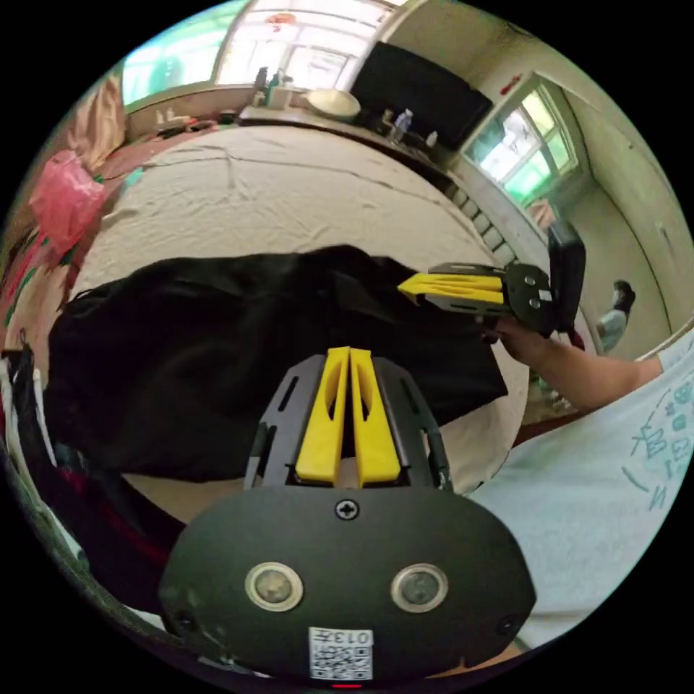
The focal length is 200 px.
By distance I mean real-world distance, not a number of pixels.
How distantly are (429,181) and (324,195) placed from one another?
1404mm

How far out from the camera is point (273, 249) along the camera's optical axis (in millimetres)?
309

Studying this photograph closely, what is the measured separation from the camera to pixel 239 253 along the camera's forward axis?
280mm

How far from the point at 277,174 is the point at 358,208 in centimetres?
24.3

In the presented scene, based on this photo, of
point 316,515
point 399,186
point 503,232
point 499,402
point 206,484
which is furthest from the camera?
point 503,232

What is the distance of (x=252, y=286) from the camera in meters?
0.25

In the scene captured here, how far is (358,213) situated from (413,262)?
186mm

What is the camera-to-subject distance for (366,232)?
424 mm

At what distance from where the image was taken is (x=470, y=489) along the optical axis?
30.3cm

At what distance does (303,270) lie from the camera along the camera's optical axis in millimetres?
269

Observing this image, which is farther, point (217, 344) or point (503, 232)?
point (503, 232)

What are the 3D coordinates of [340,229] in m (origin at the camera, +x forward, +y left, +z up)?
(0.391, 0.020, 0.261)

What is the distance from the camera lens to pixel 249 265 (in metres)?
0.25

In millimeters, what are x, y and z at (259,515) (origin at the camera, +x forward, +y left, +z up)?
(42, 25, -46)

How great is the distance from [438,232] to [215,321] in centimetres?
71.8

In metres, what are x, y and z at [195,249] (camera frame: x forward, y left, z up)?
(0.251, 0.253, 0.168)

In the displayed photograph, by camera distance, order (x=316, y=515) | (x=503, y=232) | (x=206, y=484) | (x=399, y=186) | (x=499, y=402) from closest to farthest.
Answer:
(x=316, y=515) → (x=206, y=484) → (x=499, y=402) → (x=399, y=186) → (x=503, y=232)

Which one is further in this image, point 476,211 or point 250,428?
point 476,211

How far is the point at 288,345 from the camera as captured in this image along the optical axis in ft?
0.81

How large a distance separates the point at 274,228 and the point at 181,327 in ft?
0.81

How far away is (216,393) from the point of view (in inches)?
7.85

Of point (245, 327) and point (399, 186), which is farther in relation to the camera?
point (399, 186)

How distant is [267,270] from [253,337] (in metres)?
0.10
